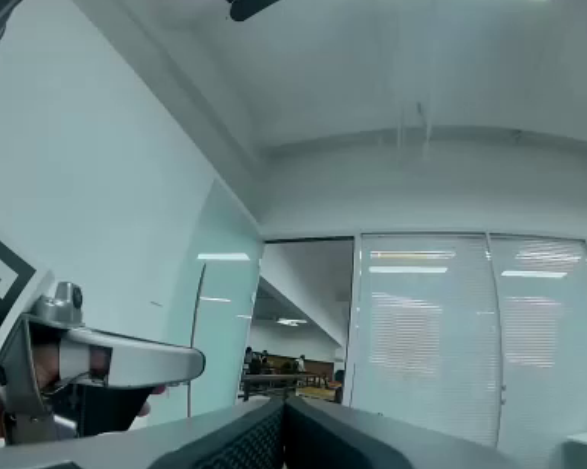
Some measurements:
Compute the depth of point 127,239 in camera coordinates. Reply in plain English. Roughly 102 centimetres.
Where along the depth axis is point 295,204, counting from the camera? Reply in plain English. 239 centimetres from the camera.
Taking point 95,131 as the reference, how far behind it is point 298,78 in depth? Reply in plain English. 105 centimetres.
